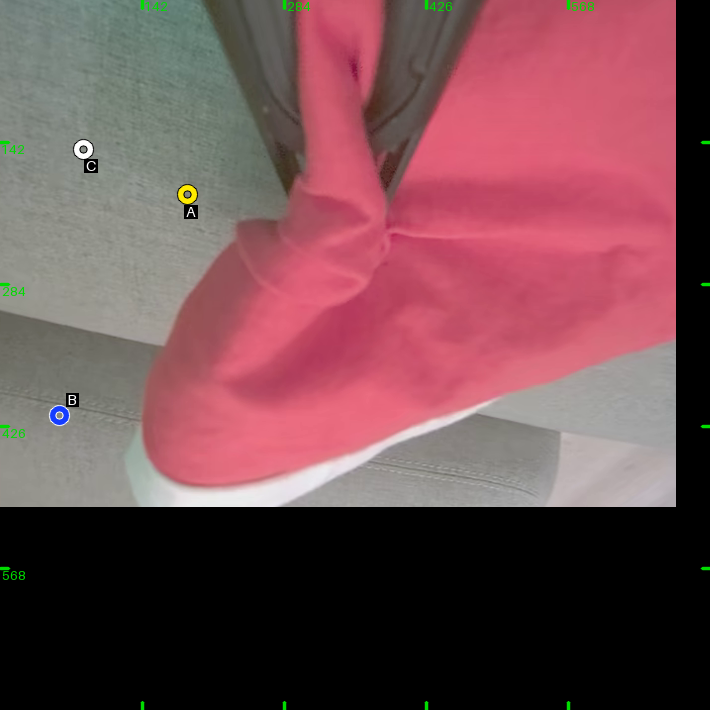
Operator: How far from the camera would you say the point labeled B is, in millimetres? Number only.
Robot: 350
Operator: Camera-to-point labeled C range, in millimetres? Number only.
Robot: 161
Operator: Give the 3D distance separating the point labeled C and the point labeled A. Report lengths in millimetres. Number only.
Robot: 35
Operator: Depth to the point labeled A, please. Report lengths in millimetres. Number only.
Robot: 172
